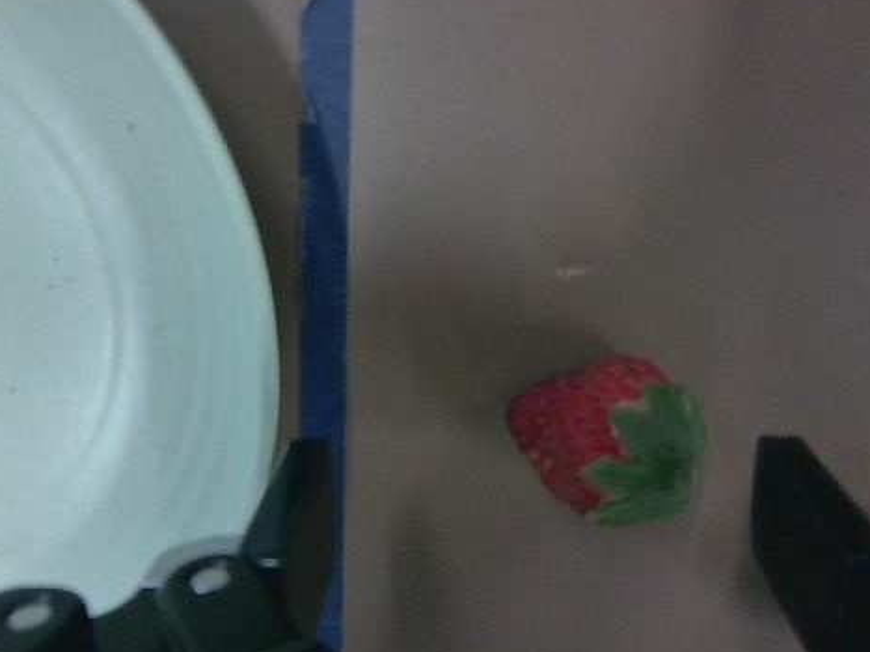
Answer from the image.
Where's the plate at (75, 364) relative to the claw, left or right?
Answer: left
Where's the strawberry at (611, 434) relative to the claw, left or right?
Answer: right
Range to the plate at (75, 364)?
Answer: 0.175 m
